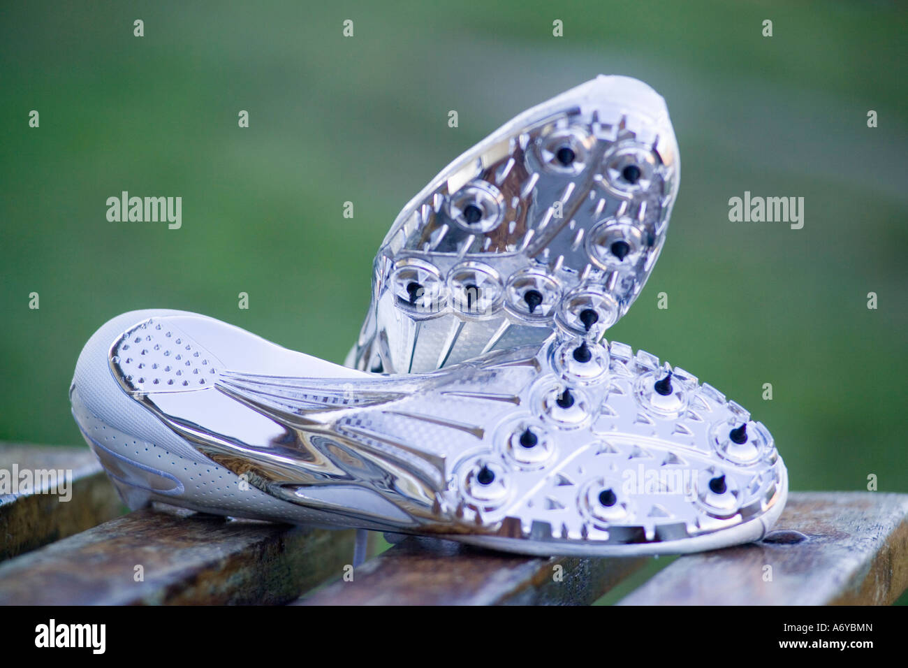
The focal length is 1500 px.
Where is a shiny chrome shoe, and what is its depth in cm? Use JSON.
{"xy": [429, 441], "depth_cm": 56.1}
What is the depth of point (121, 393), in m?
0.587
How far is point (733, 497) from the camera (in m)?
0.553
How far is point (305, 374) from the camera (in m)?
0.588
